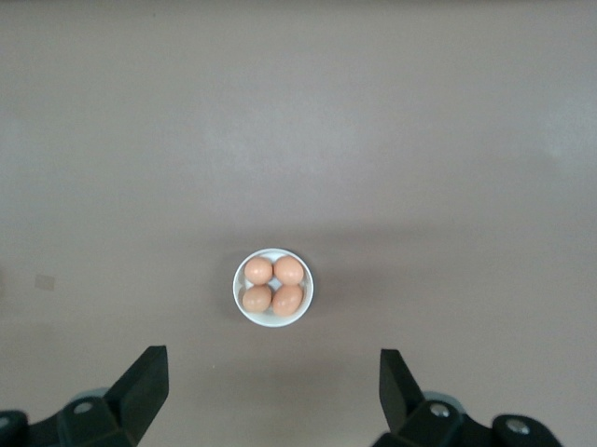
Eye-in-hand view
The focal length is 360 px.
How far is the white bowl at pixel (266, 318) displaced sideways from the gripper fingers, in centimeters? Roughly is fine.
4 cm left.
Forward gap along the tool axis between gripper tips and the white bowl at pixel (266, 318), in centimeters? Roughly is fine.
37 cm.
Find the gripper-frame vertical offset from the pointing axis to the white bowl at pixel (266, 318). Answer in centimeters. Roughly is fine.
13 cm down.
